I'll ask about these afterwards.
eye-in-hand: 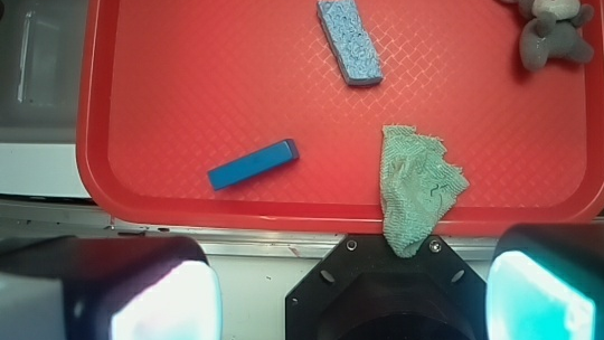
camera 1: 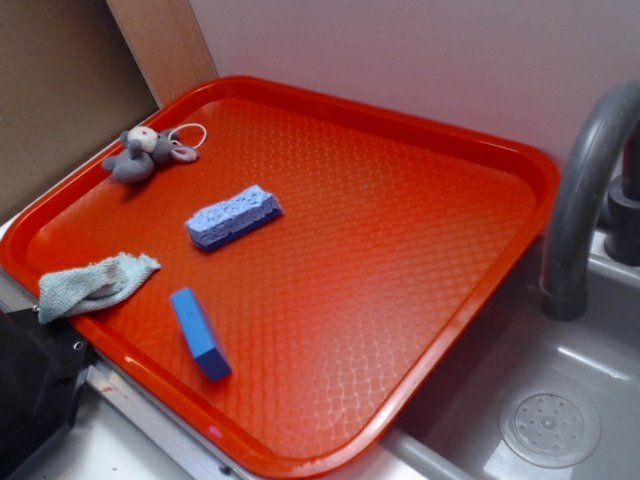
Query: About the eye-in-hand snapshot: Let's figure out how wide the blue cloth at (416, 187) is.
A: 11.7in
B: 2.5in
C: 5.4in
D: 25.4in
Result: B: 2.5in
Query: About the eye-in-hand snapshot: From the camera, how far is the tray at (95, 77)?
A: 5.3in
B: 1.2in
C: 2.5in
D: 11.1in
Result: D: 11.1in
